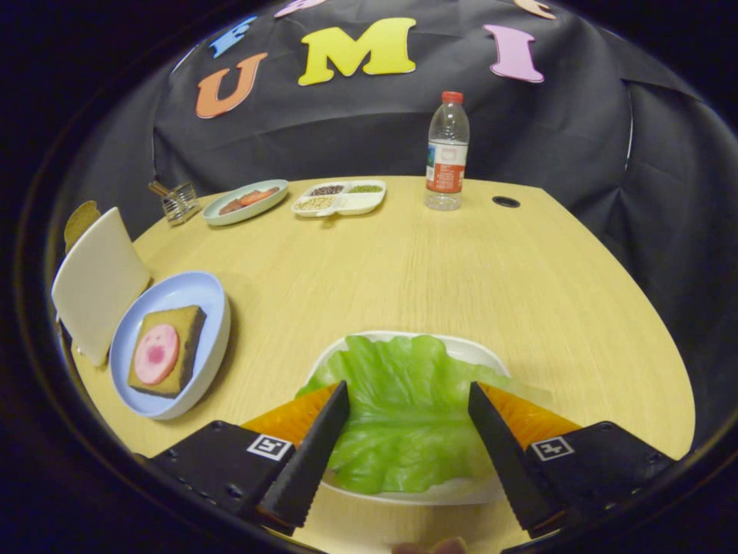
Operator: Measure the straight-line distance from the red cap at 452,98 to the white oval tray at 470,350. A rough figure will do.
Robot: 38 cm
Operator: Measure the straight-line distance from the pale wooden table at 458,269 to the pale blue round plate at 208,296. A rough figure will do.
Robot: 29 cm
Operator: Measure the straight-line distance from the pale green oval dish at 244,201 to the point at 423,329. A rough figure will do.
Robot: 49 cm
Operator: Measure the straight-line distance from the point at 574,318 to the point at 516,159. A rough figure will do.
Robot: 63 cm
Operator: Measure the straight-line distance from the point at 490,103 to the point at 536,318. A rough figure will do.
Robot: 68 cm
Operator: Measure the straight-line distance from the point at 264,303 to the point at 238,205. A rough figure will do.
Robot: 36 cm
